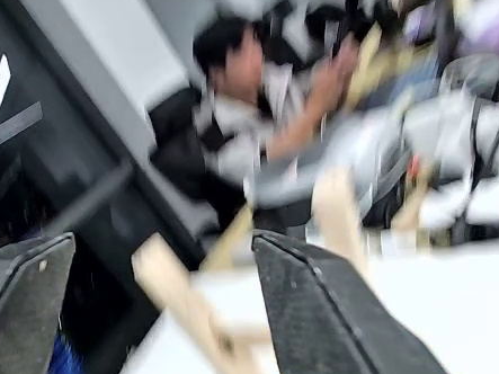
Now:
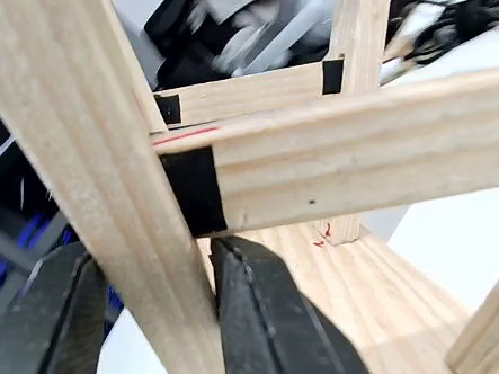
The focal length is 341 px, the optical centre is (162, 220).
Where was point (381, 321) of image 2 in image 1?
out of view
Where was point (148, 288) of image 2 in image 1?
out of view
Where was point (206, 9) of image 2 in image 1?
[213, 116]
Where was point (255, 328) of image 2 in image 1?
on the gripper
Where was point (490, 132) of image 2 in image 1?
out of view
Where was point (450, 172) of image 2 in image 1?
out of view
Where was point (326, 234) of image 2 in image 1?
out of view
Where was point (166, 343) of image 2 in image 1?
out of view
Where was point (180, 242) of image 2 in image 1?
out of view
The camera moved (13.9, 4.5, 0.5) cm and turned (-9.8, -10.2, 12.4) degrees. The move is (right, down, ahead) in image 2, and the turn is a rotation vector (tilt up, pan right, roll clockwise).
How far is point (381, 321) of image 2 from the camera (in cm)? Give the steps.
Same point in image 1: out of view, so can't triangulate
Depth ≈ 17.7 cm
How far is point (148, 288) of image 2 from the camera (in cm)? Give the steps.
Same point in image 1: out of view, so can't triangulate
Depth ≈ 8.8 cm
